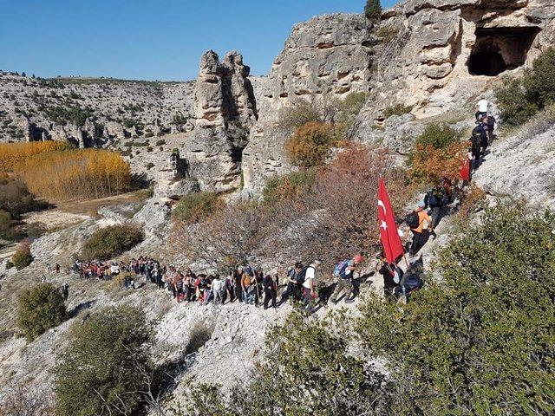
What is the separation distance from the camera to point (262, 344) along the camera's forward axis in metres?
8.73

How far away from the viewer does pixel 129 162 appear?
56.6 m

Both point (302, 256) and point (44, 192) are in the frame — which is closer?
point (302, 256)

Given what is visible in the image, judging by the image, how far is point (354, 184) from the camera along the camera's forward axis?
10875 mm

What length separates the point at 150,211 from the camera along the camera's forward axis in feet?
92.4

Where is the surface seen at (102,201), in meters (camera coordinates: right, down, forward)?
(-24.04, -0.89, 47.91)

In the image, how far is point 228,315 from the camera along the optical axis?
34.2 ft

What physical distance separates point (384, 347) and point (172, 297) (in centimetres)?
1100

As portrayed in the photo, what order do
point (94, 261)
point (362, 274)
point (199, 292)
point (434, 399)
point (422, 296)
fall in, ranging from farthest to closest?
1. point (94, 261)
2. point (199, 292)
3. point (362, 274)
4. point (422, 296)
5. point (434, 399)

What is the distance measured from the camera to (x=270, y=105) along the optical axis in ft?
79.9

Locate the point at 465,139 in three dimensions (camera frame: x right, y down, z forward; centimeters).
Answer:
(661, -240, 1226)

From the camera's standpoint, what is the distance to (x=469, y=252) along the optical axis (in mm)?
5531

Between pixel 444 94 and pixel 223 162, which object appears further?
pixel 223 162

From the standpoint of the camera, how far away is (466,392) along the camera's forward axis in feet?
12.5

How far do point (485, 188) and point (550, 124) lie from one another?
3.43 metres

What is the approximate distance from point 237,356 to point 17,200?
163 ft

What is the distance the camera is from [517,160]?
29.7 feet

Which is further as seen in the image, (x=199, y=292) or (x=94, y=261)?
(x=94, y=261)

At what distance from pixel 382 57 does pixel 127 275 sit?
18.5 metres

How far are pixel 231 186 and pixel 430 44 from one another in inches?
670

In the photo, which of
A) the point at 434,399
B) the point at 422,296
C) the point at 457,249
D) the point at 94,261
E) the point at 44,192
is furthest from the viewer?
the point at 44,192

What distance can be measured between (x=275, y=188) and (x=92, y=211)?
108 ft

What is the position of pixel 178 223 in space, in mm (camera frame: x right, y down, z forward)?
(-6606, 1010, 23172)
